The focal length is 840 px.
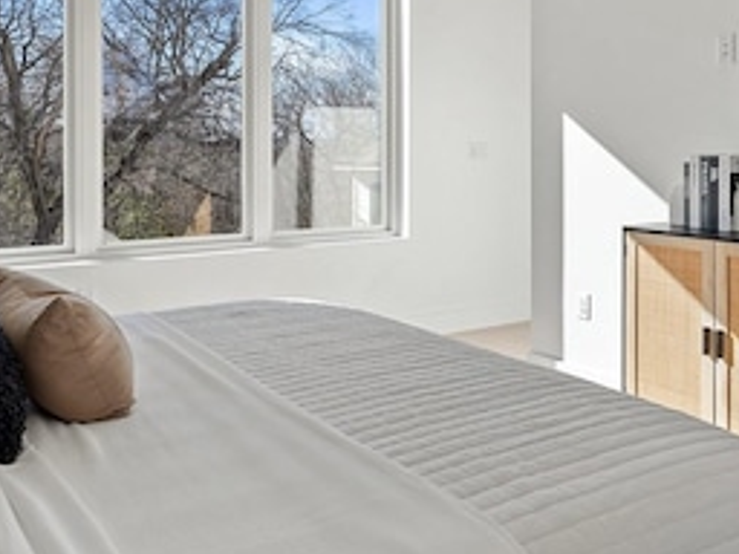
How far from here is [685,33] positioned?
3263 mm

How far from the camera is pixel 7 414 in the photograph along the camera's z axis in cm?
133

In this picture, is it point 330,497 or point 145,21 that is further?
point 145,21

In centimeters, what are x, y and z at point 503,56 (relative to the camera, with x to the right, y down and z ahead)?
(88, -145, 530)

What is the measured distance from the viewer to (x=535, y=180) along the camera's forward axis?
4.12 metres

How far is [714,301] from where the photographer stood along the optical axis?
276cm

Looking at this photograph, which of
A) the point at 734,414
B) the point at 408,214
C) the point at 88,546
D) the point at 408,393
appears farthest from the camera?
the point at 408,214

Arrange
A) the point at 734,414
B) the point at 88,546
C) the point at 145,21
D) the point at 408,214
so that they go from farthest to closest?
the point at 408,214, the point at 145,21, the point at 734,414, the point at 88,546

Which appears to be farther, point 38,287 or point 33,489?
point 38,287

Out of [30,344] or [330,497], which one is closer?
[330,497]

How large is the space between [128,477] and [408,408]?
496mm

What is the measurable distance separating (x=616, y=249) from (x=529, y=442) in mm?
2521

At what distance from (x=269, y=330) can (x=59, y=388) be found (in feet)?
2.55

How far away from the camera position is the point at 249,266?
450 cm

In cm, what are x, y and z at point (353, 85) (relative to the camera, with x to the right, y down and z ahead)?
(-9, -115, 494)

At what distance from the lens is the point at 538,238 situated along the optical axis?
411cm

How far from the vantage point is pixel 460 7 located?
16.7 ft

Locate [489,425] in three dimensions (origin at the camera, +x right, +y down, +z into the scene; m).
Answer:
(0.21, 0.24, 1.46)

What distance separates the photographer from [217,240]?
15.0 ft

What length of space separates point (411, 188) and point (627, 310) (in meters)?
2.17

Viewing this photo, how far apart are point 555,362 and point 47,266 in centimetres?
240

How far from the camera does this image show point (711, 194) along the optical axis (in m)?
2.95

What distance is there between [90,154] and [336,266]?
4.71 ft
